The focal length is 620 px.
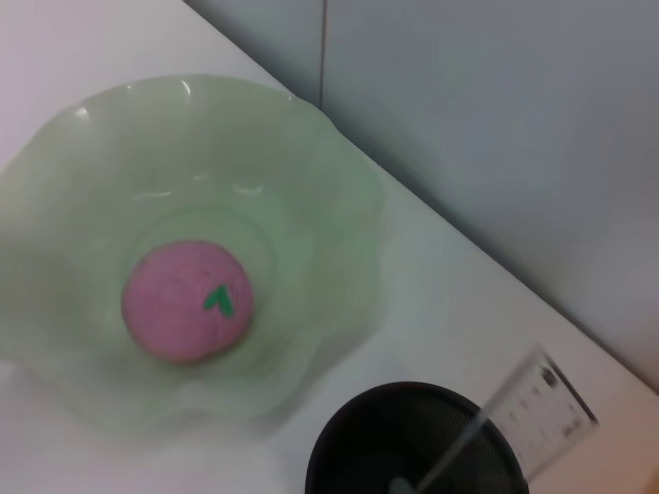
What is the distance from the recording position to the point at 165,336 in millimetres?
308

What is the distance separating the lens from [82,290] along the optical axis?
1.164 ft

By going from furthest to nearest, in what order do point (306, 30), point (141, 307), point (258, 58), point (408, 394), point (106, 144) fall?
point (258, 58) → point (306, 30) → point (106, 144) → point (141, 307) → point (408, 394)

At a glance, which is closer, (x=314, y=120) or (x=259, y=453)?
(x=259, y=453)

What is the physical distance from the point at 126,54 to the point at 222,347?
0.838 ft

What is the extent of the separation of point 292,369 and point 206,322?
0.049 meters

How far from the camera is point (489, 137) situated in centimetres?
34.6

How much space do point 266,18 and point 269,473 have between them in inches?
12.01

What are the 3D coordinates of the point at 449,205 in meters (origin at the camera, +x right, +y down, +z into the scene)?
(0.075, -0.029, 0.412)

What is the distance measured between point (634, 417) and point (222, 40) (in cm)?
37.7

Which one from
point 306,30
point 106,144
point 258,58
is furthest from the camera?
point 258,58

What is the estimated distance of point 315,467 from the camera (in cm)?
22.9

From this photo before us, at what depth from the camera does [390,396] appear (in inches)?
9.70

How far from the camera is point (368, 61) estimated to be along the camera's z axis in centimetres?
38.9

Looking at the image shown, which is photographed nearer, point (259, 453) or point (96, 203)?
point (259, 453)

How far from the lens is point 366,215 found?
13.86 inches

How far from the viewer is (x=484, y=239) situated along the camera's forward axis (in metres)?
0.405

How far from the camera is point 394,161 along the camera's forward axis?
43.0 cm

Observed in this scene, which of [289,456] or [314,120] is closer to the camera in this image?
[289,456]

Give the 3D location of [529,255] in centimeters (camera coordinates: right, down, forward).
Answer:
(11.8, 0.4, 38.1)

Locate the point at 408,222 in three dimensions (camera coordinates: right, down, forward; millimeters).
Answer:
(47, -17, 405)

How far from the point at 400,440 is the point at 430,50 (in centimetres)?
20.6

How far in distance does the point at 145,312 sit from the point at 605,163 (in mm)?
234
